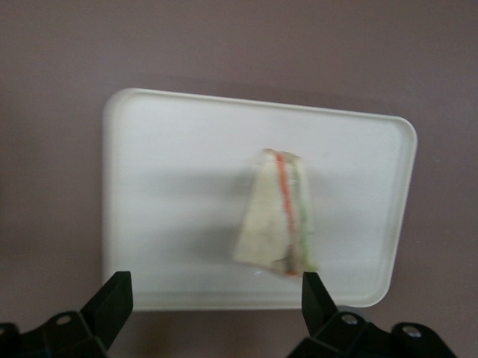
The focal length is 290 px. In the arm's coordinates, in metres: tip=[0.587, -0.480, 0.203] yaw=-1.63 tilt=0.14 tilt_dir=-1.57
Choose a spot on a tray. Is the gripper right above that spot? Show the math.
Tray: pixel (183, 152)
Going straight down, the gripper lands at: (207, 200)
Error right in the image ~ -0.027 m
Error up in the image ~ 0.060 m
Image right, in the arm's axes = (cos(yaw), sin(yaw)) = (cos(-1.63), sin(-1.63)) = (-0.059, -0.998)
Image up, in the arm's axes = (-sin(yaw), cos(yaw)) = (0.998, -0.059)
Move = error right * image right + error up * image up = -0.027 * (-0.059, -0.998) + 0.060 * (0.998, -0.059) = (0.061, 0.023) m
New position = tip + move = (0.587, -0.480) + (0.061, 0.023) = (0.648, -0.457) m
Length of the move = sqrt(0.061**2 + 0.023**2) = 0.065 m
Lined up (within 0.02 m)? 0.065 >= 0.02, so no
